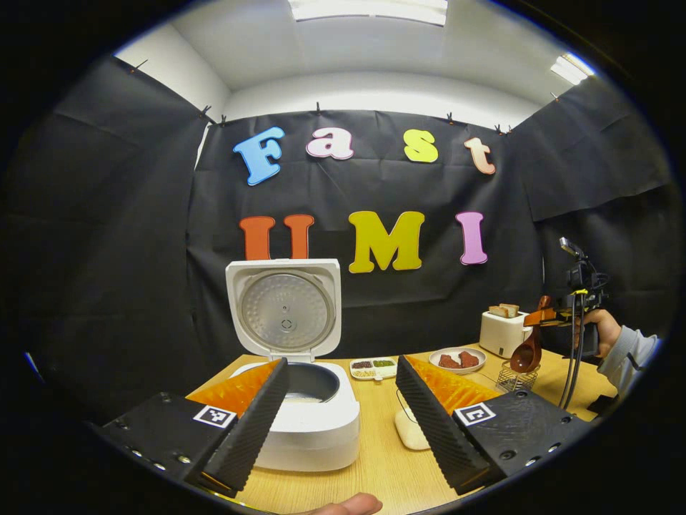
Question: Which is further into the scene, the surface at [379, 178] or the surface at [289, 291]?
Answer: That's the surface at [379, 178].

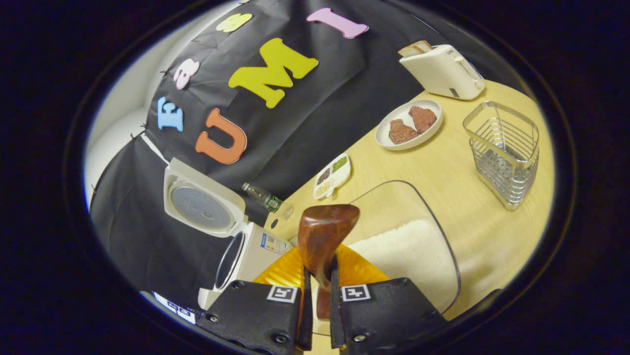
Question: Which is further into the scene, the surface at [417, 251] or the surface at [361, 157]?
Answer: That's the surface at [361, 157].

